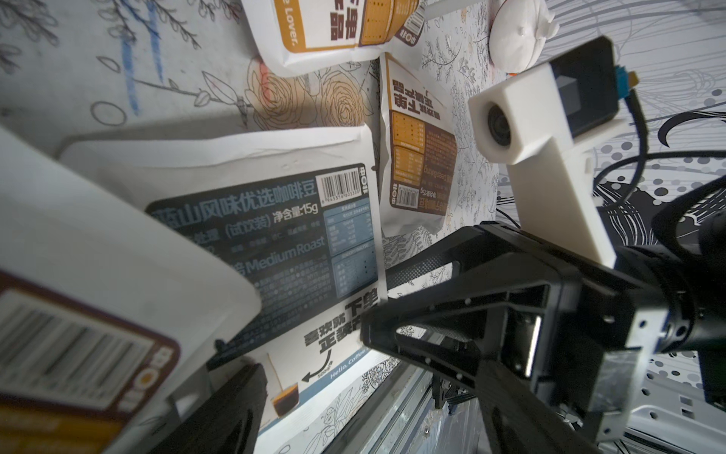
Suppose a detector swapped the horizontal pixel positions of the blurred brown pouch @ (78,333) and the brown-panel pouch @ (423,157), with x growing rightward. Would the x-value it gives the brown-panel pouch @ (423,157) be too small or too large?
Answer: too small
If both were identical tools, which would look smaller to this wrist camera, the blue-panel pouch @ (275,244) or the brown-panel pouch @ (423,157)?
Answer: the brown-panel pouch
If the blurred brown pouch @ (78,333) were pushed a little toward the right edge of the frame, would it get farther from the centre?
Answer: no
From the camera's view, does putting your hand on the right side of the blue-panel pouch @ (275,244) and pushing move the blue-panel pouch @ (275,244) toward the brown-panel pouch @ (423,157)?
Answer: no
Would an on-camera flash light the orange-panel pouch @ (342,23) less strongly than the blurred brown pouch @ (78,333)?
Answer: yes
Is the claim 'the brown-panel pouch @ (423,157) is nearer the camera than the blurred brown pouch @ (78,333)' false?
Answer: yes
